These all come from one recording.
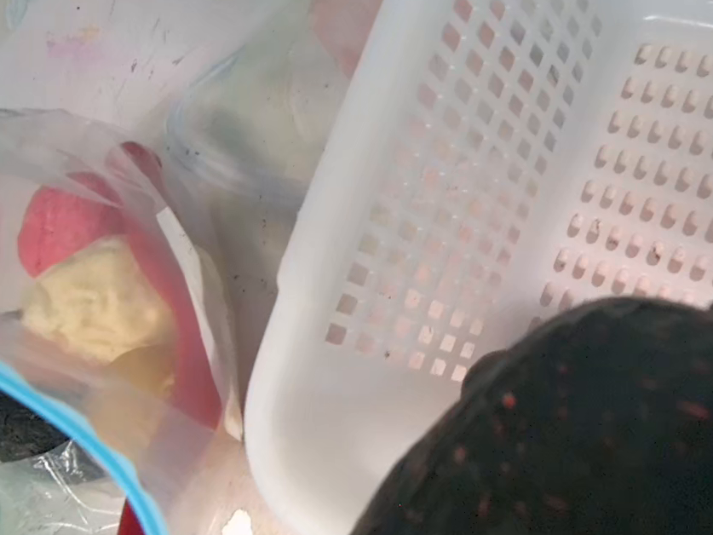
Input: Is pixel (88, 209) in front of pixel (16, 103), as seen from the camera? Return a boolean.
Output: true
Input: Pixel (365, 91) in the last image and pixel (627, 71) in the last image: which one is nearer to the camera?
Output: pixel (365, 91) in the last image
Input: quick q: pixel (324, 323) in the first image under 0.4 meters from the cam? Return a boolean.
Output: true
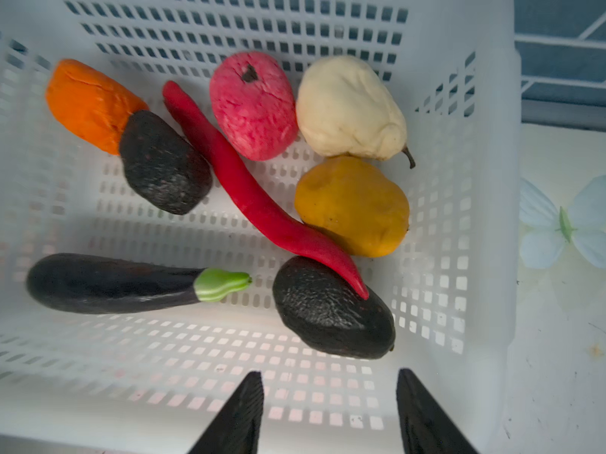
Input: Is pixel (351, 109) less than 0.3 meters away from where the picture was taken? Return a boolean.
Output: true
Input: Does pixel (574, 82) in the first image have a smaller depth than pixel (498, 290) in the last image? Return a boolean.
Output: false
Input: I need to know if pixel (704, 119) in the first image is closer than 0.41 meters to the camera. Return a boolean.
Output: true
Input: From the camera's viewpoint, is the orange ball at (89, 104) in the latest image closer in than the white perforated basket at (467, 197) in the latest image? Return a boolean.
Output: false
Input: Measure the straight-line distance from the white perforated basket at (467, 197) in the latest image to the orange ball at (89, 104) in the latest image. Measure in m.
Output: 0.270 meters
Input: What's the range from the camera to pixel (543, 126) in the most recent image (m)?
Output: 0.231 meters
